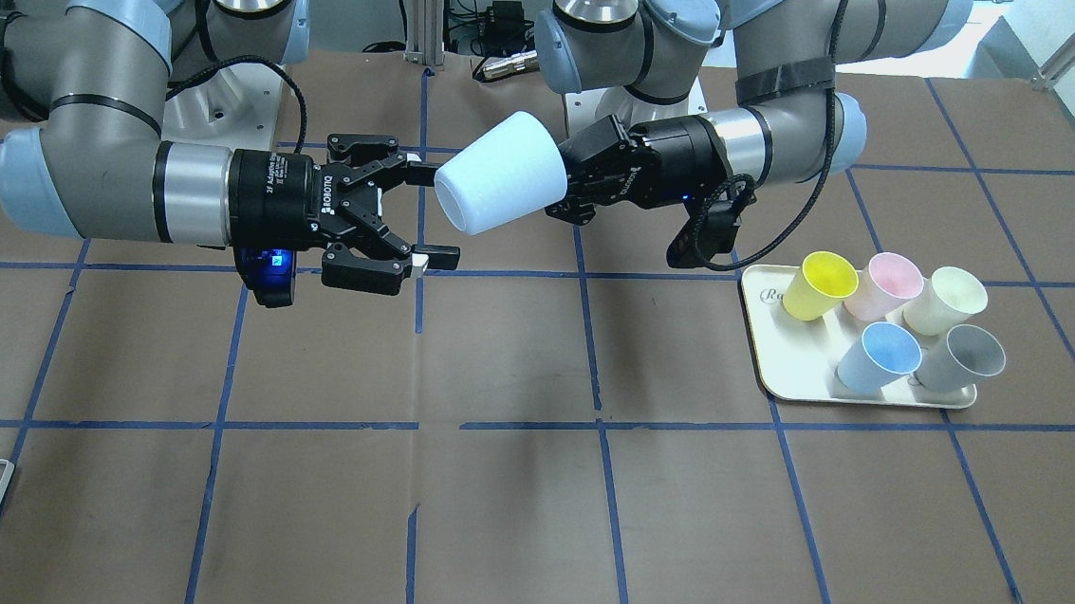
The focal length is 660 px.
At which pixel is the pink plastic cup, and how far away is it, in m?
(889, 280), 0.943 m
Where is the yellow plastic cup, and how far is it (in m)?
(817, 288), 0.901 m
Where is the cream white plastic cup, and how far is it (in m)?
(953, 295), 0.937 m
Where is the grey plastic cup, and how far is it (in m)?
(968, 355), 0.890 m
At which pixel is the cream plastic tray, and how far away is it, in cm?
(796, 360), 91.8 cm
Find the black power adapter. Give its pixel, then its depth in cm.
(505, 30), 222.2 cm
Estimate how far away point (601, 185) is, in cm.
56.8
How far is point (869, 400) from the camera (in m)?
0.901
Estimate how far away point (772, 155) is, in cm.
57.0
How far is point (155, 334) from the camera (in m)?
0.901
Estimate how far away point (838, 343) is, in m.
0.934
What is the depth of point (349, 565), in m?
0.765
